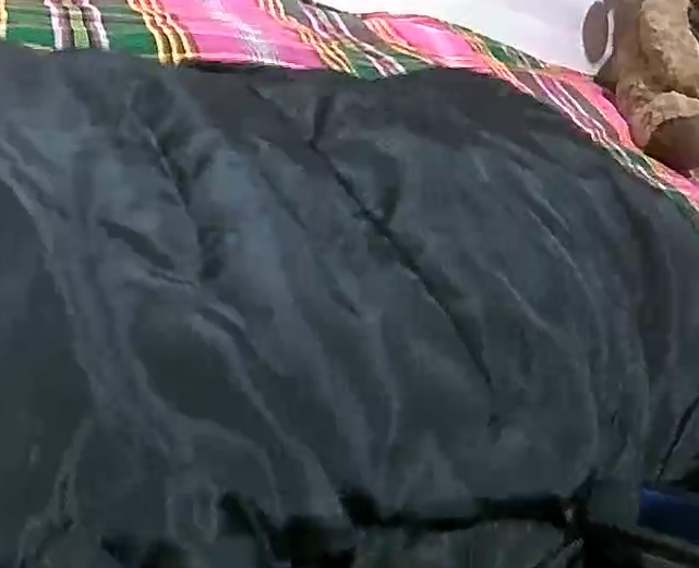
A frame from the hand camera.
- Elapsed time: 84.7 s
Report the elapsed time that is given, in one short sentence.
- The elapsed time is 84.7 s.
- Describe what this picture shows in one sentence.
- A dark, wrinkled piece of padded fabric, possibly a jacket, lies on a colorful striped and plaid cloth, with part of a brown plush-looking object at the top right.
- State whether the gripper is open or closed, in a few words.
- Can't tell; not clearly visible.
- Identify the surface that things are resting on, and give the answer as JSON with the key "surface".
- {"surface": "colorful plaid cloth in pink, green, yellow and white"}
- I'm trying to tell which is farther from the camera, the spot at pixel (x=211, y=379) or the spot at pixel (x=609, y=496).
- the spot at pixel (x=609, y=496)
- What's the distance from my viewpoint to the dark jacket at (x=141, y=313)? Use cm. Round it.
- 12 cm
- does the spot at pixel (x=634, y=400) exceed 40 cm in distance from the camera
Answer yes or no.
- no
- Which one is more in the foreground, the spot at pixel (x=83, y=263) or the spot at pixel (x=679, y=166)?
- the spot at pixel (x=83, y=263)
